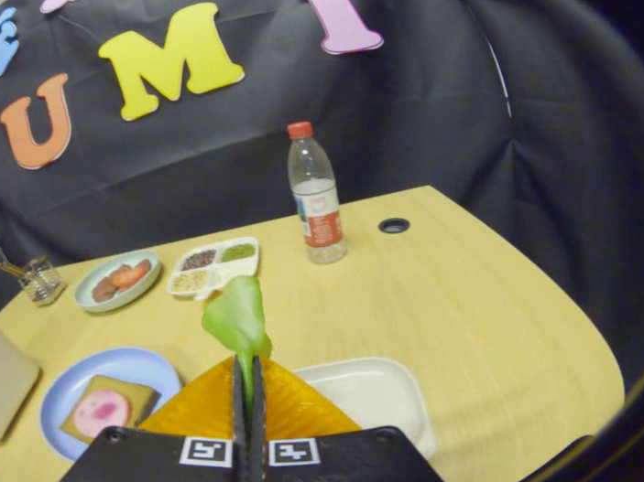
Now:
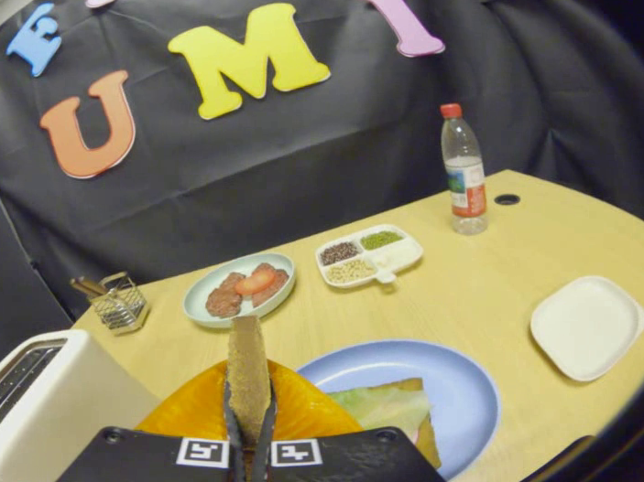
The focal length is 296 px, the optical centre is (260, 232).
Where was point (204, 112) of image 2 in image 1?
[126, 114]
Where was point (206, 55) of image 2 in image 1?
[129, 59]
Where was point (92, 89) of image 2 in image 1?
[40, 90]
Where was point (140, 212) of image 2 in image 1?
[74, 201]
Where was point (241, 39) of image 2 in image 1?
[161, 43]
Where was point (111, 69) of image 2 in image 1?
[55, 71]
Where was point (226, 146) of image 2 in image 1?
[144, 145]
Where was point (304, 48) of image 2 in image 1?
[221, 50]
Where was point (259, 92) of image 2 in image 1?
[174, 95]
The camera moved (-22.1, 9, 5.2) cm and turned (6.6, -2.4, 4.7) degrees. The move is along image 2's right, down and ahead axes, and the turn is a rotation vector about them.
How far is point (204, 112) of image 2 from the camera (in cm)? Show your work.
In image 1: (126, 114)
Lens distortion: too large to triangulate
Estimated depth ~ 68.9 cm
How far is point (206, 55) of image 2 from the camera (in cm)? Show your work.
In image 1: (129, 59)
Lens distortion: too large to triangulate
Estimated depth ~ 63.0 cm
